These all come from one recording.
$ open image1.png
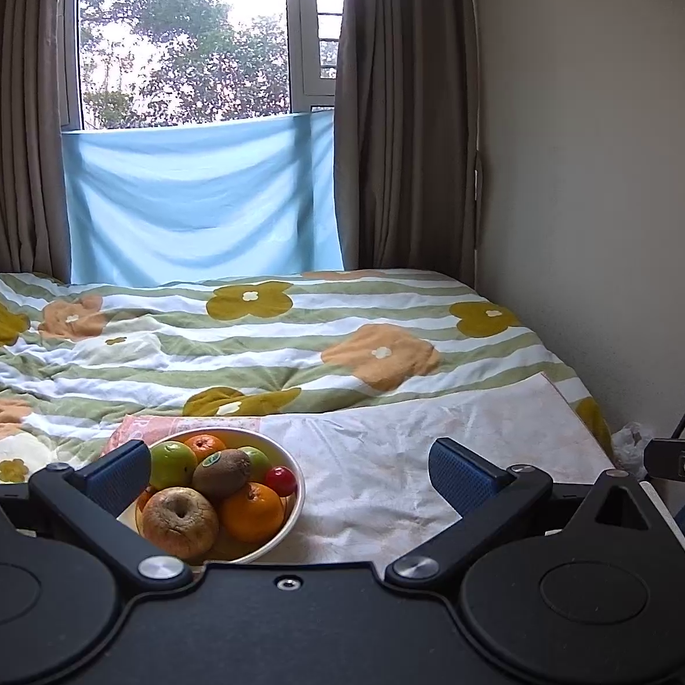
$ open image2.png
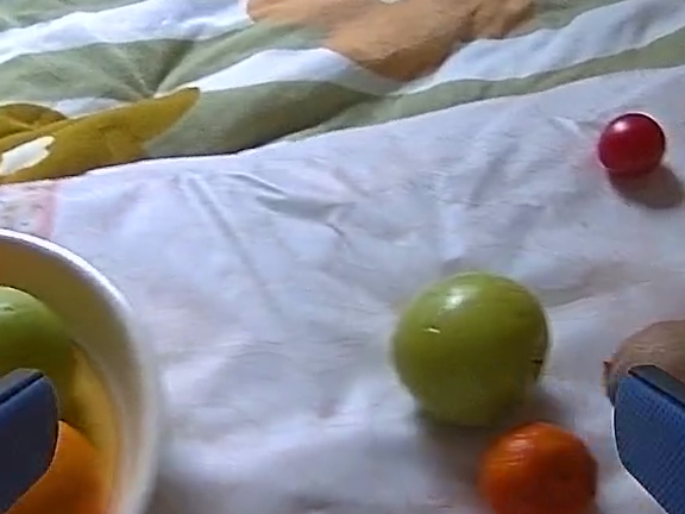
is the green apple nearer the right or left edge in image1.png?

Left.

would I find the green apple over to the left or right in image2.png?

Right.

